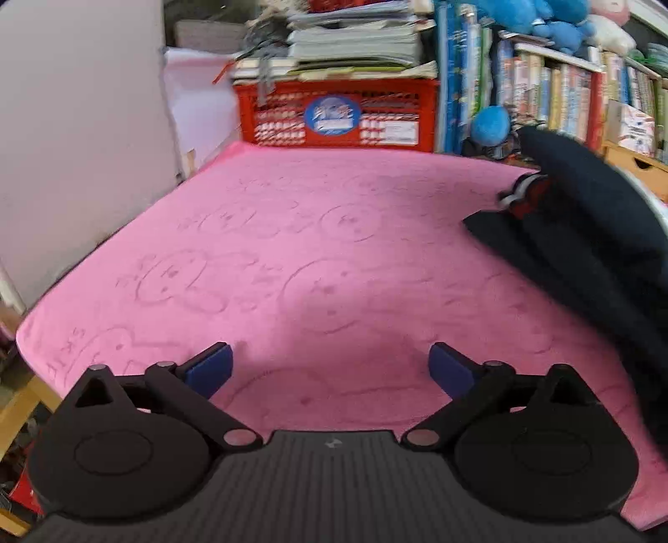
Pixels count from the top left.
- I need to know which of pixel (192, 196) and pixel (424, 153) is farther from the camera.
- pixel (424, 153)
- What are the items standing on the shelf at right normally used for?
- Reading
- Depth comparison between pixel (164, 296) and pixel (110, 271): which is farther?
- pixel (110, 271)
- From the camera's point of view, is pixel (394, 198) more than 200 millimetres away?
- yep
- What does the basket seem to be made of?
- It seems to be made of plastic.
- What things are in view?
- A pink bed-like surface, dark clothing, a basket of papers, books, plush toys and a black gripper.
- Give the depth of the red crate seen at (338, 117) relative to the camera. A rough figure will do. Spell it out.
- four hundred ninety-eight millimetres
